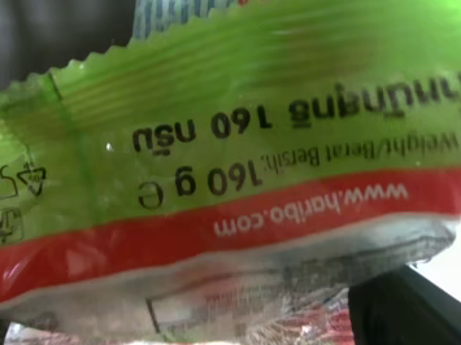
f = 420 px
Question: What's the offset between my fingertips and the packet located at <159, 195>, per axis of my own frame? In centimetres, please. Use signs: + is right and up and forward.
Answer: [-0.2, 3.5, -2.0]

